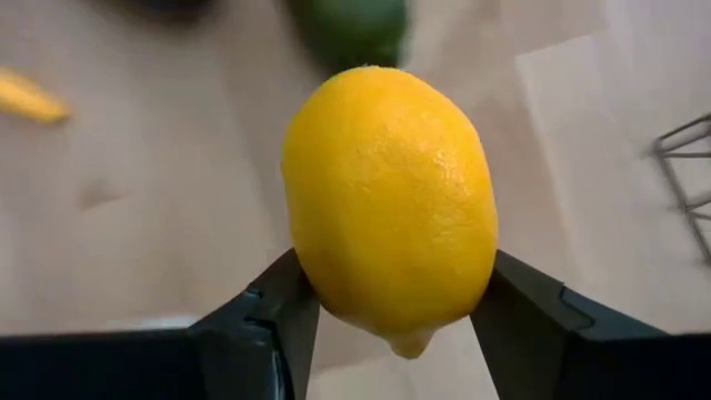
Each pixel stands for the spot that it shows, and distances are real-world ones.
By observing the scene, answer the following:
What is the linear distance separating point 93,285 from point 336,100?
0.629 ft

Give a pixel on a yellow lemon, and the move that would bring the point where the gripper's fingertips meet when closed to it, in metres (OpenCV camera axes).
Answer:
[388, 206], offset (-0.004, -0.017, -0.039)

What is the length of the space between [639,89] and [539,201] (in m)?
0.072

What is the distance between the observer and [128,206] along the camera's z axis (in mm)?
192

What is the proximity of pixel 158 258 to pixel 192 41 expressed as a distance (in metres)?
0.117

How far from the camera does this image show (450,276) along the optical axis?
72 mm

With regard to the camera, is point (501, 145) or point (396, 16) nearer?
point (396, 16)

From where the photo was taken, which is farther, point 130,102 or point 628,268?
point 130,102

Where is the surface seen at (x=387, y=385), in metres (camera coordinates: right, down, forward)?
(0.017, 0.092, 0.179)

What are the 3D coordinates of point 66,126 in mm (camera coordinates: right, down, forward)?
(-157, -41, 196)

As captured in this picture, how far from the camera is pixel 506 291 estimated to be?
7.9cm

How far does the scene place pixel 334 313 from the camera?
81 mm

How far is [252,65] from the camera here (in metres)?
0.188

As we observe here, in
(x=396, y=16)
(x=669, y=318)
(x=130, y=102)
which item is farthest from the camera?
(x=130, y=102)

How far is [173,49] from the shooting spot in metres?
0.192

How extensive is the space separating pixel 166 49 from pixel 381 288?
0.188 m

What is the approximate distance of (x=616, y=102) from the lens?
173 mm

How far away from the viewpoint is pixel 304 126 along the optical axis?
3.06 inches
